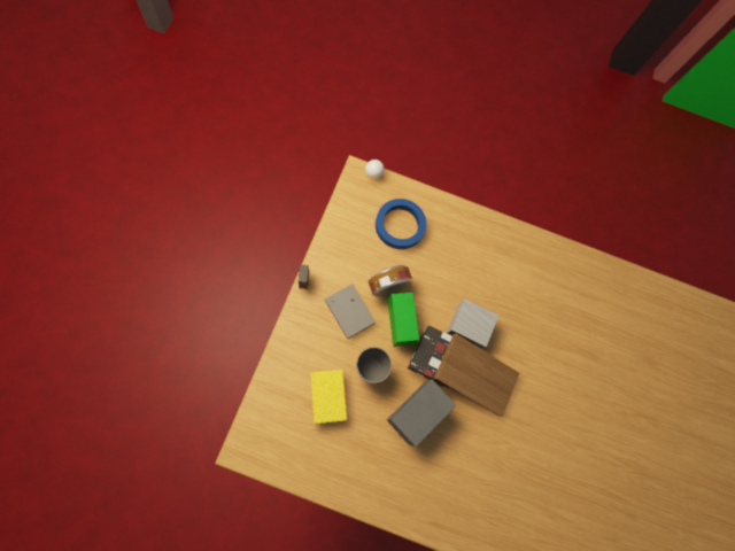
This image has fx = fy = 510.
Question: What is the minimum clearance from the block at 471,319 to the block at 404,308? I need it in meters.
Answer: 0.067

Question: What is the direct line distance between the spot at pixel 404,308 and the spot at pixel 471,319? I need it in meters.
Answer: 0.134

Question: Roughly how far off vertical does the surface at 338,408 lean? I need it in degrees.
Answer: 90

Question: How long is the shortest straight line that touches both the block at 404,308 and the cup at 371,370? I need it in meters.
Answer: 0.029

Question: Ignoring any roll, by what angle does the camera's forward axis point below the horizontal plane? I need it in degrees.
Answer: 73

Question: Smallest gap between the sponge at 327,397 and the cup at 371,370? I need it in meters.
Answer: 0.026

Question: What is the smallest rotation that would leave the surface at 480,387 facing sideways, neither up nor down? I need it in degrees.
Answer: 72

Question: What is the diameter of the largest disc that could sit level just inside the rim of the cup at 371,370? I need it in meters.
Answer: 0.062

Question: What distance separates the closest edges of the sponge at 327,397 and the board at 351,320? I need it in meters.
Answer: 0.063

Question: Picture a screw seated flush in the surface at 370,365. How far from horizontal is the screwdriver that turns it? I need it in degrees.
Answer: 88

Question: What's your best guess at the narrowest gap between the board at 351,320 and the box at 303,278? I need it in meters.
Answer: 0.041

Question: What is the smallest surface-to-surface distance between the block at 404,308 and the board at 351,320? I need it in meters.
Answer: 0.030

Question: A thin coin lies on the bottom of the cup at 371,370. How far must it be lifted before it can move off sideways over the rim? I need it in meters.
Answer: 0.065

